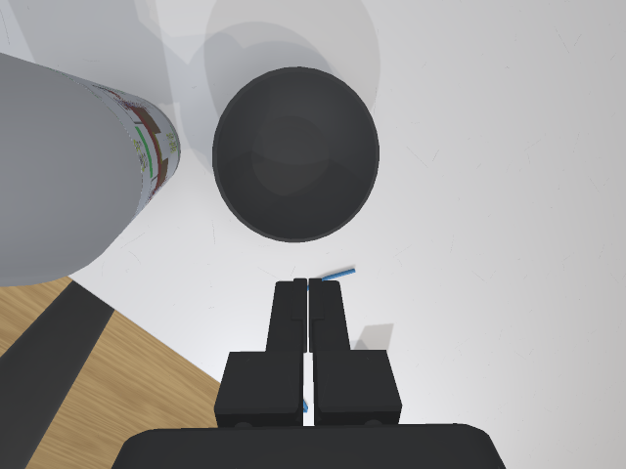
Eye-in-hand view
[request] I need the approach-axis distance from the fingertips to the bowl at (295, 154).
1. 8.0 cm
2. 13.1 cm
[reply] 2
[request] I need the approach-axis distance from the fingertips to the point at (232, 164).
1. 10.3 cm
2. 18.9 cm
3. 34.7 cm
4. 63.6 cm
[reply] 1
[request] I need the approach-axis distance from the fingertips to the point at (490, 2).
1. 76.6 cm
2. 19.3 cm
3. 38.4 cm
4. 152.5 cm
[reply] 2
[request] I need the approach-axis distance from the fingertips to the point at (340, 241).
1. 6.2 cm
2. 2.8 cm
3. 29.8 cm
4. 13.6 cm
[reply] 4
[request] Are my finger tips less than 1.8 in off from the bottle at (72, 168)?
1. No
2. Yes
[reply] 1
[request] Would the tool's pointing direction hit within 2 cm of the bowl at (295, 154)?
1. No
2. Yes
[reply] 1
